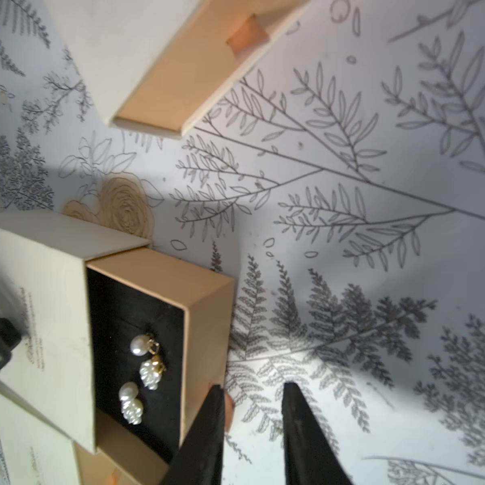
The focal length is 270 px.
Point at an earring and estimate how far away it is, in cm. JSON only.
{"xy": [132, 408], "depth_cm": 12.8}
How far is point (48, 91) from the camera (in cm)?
14.5
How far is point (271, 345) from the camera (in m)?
0.115
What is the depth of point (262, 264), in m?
0.109
